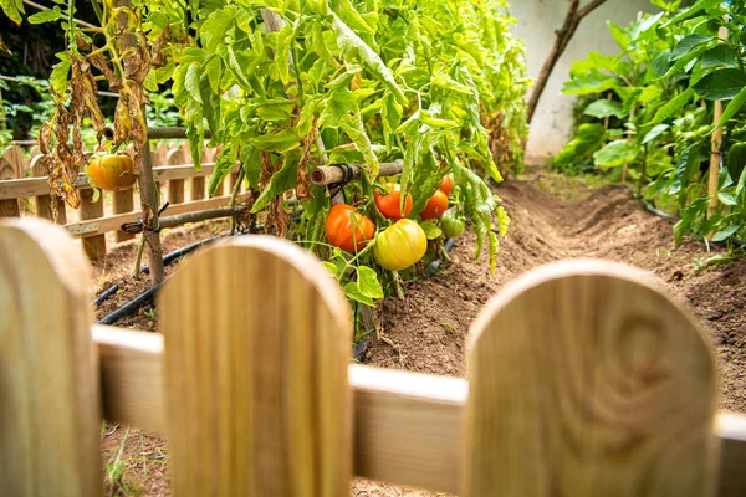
the orange tomato at (x=111, y=172) range from camera: 159 cm.
the black drip irrigation hose at (x=149, y=291) depth from viewpoint: 158 cm.
depth gap the red tomato at (x=347, y=227) vs pixel (x=70, y=313): 55 cm.
pixel (x=571, y=278) camera distance: 73 cm.
the orange tomato at (x=111, y=172)–the red tomato at (x=347, y=227) distance: 54 cm.
